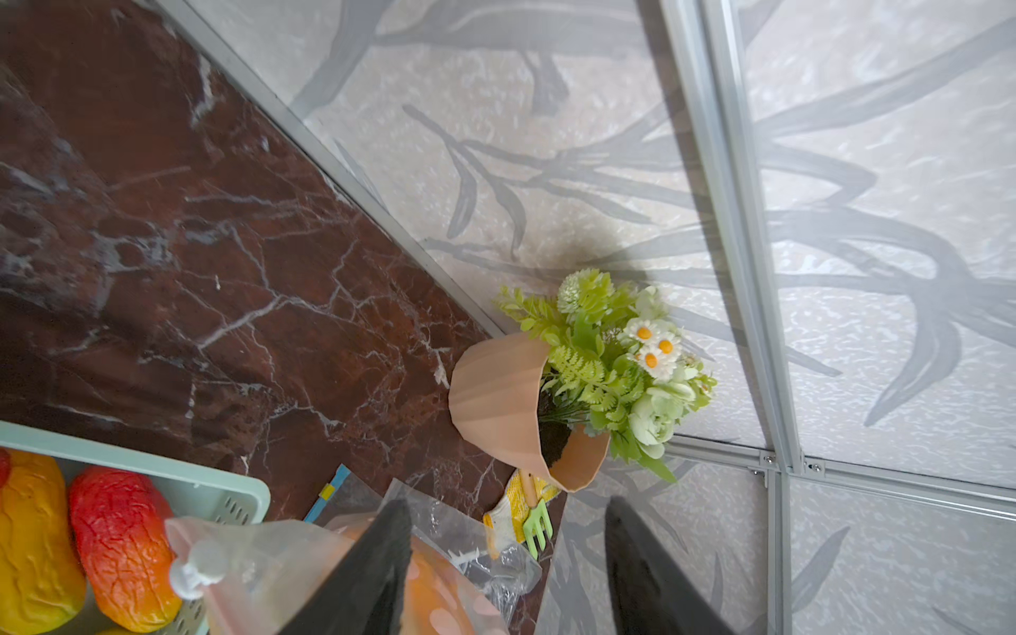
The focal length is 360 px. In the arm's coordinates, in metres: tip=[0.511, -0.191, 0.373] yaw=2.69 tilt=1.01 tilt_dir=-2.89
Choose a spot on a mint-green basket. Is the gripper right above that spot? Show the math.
Mint-green basket: pixel (209, 499)
Going straight down, the gripper lands at: (201, 406)
Offset right in the picture: about 0.011 m
Offset up in the picture: about -0.077 m
Picture right, in the arm's axes = (cos(yaw), sin(yaw)) = (cos(2.69), sin(2.69)) = (-0.900, 0.436)
Picture up, in the arm's axes = (-sin(yaw), cos(yaw)) = (-0.436, -0.900)
Move = offset right * picture right + offset up * picture up = 0.011 * (-0.900, 0.436) + (-0.077) * (-0.436, -0.900) = (0.024, 0.074) m
Goal = tip + move = (0.511, -0.191) + (0.024, 0.074) = (0.535, -0.117) m
Length of the move = sqrt(0.024^2 + 0.074^2) = 0.078 m
Lined up (within 0.02 m)? 0.078 >= 0.02, so no
